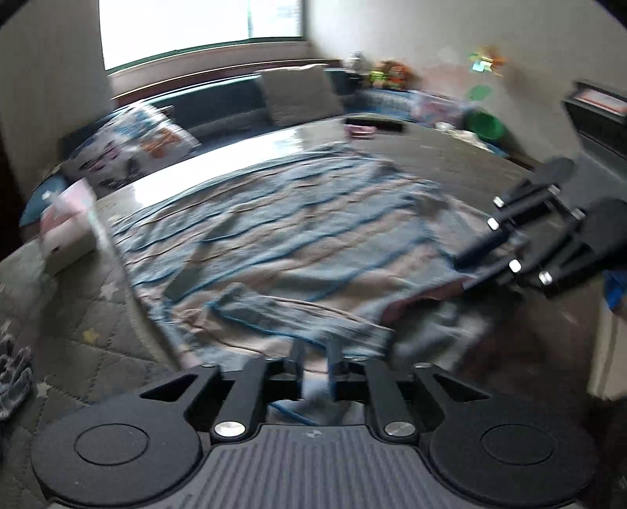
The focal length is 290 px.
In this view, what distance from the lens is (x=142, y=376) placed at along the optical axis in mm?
188

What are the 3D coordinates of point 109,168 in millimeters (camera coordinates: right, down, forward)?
(-957, -500, 1039)

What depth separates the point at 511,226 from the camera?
19.7 centimetres

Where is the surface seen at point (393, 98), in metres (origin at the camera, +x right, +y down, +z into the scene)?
(0.595, -1.382, 1.915)

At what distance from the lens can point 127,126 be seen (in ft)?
3.708

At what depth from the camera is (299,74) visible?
171.7 centimetres

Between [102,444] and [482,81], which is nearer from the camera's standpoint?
[102,444]

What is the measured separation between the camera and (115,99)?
134.6 centimetres

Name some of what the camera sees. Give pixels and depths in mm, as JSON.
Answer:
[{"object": "quilted bench", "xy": [78, 313], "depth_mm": 229}, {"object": "striped blue garment", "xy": [282, 243], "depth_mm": 303}]

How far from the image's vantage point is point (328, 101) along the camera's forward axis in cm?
189.4

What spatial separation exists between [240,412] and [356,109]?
97.32 inches

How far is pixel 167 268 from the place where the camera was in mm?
270

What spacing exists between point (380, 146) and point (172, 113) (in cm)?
149.2

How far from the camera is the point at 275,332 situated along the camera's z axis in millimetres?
213

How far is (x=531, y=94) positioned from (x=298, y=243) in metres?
2.039

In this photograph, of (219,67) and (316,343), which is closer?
(316,343)

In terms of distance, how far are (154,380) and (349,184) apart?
33.9 cm

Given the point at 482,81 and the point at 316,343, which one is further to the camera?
the point at 482,81
